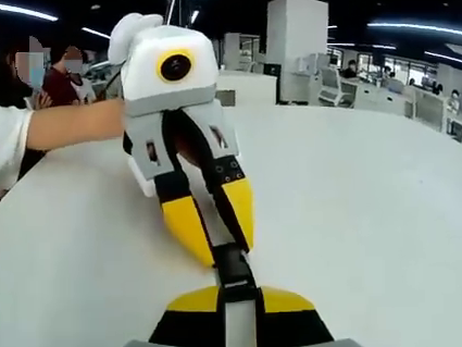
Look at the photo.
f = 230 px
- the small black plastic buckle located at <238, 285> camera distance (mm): 134
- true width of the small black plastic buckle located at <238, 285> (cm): 2.0
